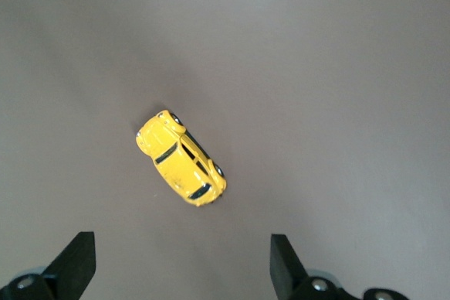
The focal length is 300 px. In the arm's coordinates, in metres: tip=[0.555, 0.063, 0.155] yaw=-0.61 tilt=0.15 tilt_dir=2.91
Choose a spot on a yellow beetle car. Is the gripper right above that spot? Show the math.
Yellow beetle car: pixel (181, 161)
Where the gripper would land: (212, 166)
Error right in the image ≈ -0.028 m
Error up in the image ≈ 0.010 m
Image right, in the arm's axes = (cos(yaw), sin(yaw)) = (cos(-0.61), sin(-0.61)) = (0.820, -0.573)
Image up, in the arm's axes = (-sin(yaw), cos(yaw)) = (0.573, 0.820)
Move = error right * image right + error up * image up = -0.028 * (0.820, -0.573) + 0.010 * (0.573, 0.820) = (-0.017, 0.024) m
Goal = tip + move = (0.555, 0.063) + (-0.017, 0.024) = (0.538, 0.087) m
Distance to move = sqrt((-0.017)^2 + 0.024^2) = 0.029 m
Lined up (within 0.02 m)? 0.029 >= 0.02, so no
